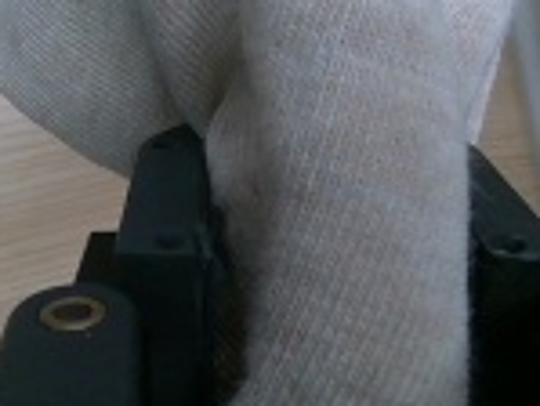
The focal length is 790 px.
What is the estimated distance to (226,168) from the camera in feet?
0.300

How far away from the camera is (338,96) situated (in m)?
0.078

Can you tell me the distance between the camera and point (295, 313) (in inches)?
3.03

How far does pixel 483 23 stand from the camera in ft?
0.314

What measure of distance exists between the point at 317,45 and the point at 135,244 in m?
0.027

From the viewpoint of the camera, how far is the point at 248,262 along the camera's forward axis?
3.28 inches

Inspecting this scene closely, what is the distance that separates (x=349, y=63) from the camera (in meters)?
0.079

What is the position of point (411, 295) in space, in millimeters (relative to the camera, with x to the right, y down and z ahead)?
(13, 9, 75)

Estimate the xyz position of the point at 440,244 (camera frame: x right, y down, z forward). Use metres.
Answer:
(0.016, 0.004, 0.077)

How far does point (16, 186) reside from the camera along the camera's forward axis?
190 millimetres

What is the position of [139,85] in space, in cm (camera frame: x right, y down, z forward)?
(-1.9, -1.7, 11.3)

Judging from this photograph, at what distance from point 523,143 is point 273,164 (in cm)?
16.0

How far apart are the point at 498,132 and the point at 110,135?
0.134 m

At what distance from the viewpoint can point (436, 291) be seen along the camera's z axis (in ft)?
0.249

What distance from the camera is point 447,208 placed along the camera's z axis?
7.8cm

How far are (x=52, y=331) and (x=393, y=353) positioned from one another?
31 mm
